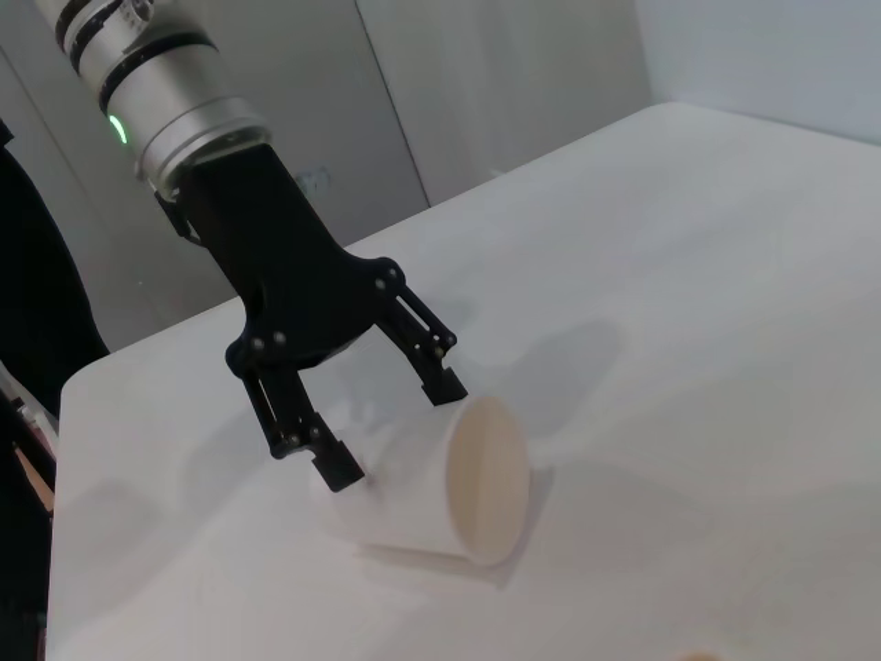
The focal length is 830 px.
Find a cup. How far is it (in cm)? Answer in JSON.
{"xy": [445, 488], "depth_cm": 33.8}
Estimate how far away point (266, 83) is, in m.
1.912
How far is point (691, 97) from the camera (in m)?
0.752
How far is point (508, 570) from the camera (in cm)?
36.6
